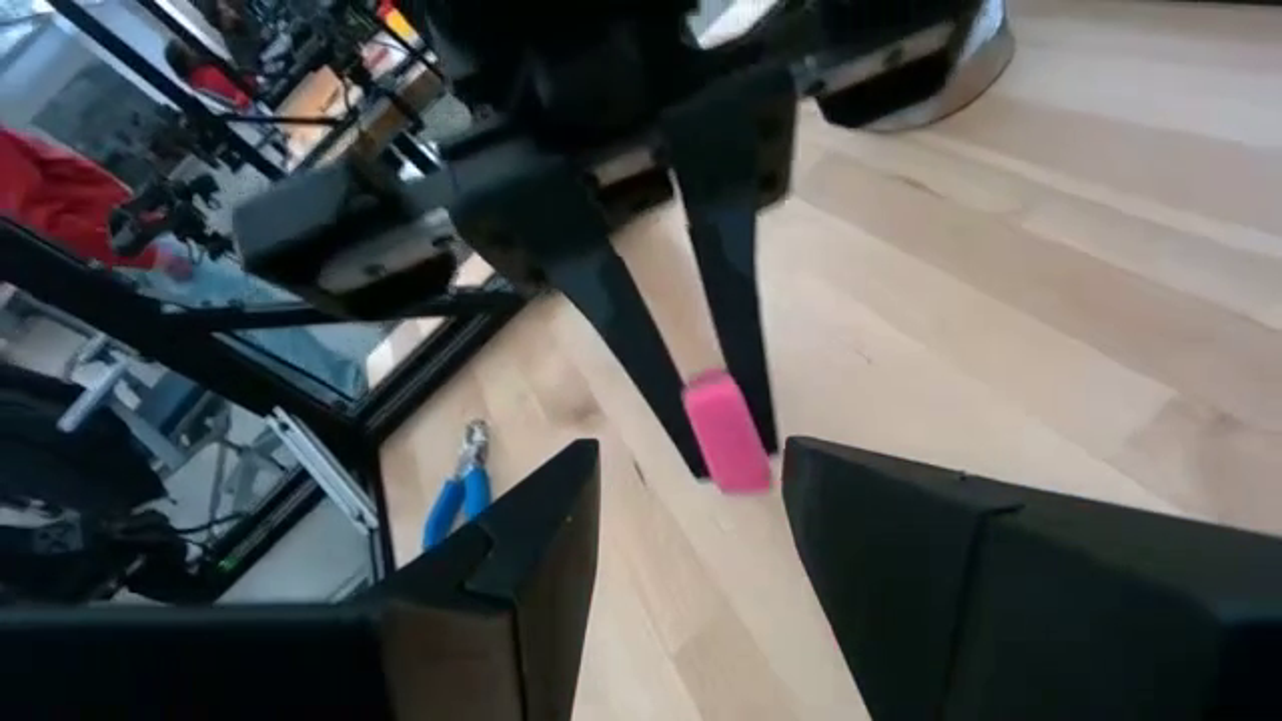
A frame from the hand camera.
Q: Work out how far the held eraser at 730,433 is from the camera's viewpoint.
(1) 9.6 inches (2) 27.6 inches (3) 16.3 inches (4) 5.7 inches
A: (4)
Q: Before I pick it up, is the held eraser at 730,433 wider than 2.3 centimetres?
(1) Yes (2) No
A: (2)
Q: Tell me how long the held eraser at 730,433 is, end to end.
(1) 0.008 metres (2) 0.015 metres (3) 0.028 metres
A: (3)
